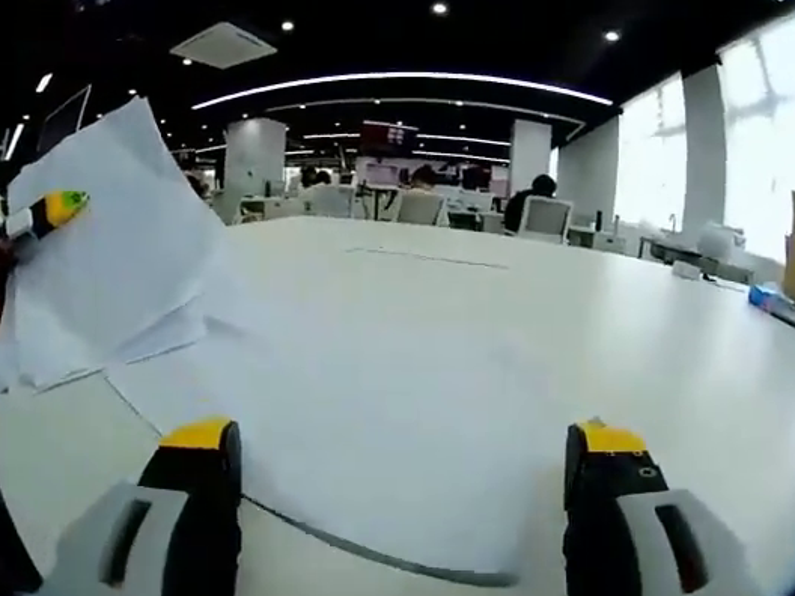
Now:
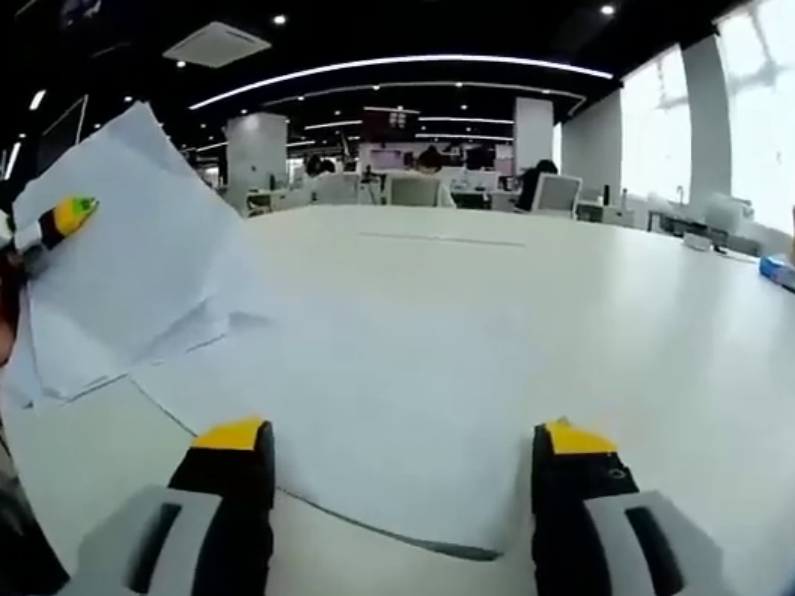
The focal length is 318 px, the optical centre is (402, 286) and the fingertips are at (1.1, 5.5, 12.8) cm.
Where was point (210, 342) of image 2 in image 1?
[186, 345]
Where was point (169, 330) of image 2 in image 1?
[147, 330]
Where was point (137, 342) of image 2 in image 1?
[115, 339]
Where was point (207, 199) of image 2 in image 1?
[193, 203]
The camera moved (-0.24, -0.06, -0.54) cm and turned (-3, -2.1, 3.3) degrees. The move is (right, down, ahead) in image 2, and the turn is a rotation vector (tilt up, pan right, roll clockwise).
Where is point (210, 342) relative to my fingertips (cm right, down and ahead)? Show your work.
In image 1: (186, 345)
Lens distortion: too large to triangulate
Depth ≈ 18.6 cm
Right of the camera ≈ -13.1 cm
Down from the camera ≈ 3.8 cm
Offset = (right, down, depth) - fingertips = (-13.1, 3.8, 18.6) - (1.1, 5.5, 12.8) = (-14.2, -1.7, 5.8) cm
Between the fingers? no
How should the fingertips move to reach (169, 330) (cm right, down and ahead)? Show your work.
In image 1: (147, 330)
Lens distortion: too large to triangulate
Depth ≈ 18.8 cm
Right of the camera ≈ -17.3 cm
Down from the camera ≈ 3.3 cm
Offset = (right, down, depth) - fingertips = (-17.3, 3.3, 18.8) - (1.1, 5.5, 12.8) = (-18.4, -2.2, 6.0) cm
Between the fingers? no
